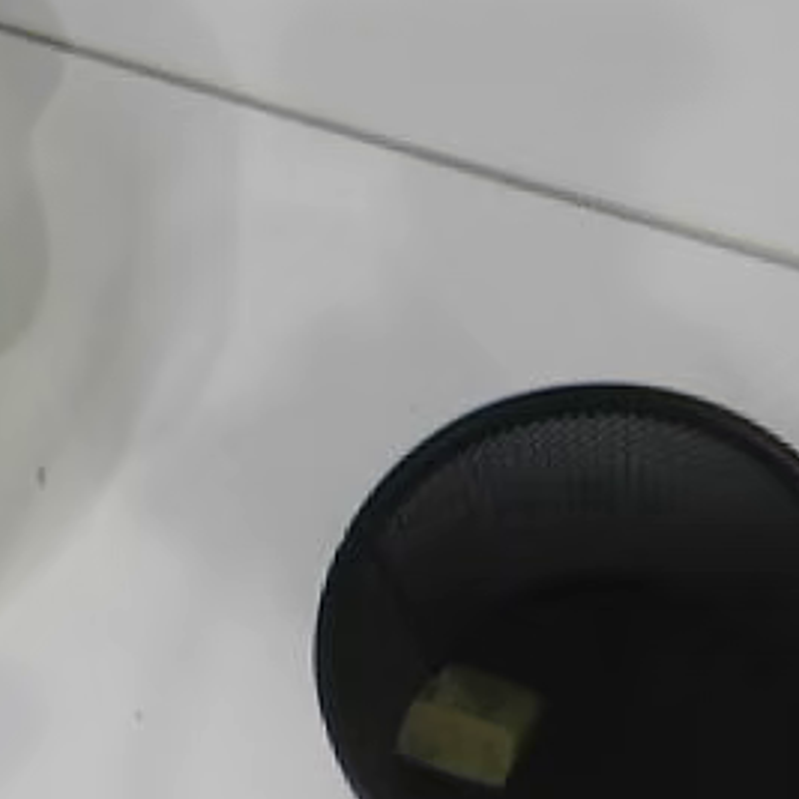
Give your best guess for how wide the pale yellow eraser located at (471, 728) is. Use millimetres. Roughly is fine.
22
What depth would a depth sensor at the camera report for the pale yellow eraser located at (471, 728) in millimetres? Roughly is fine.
279
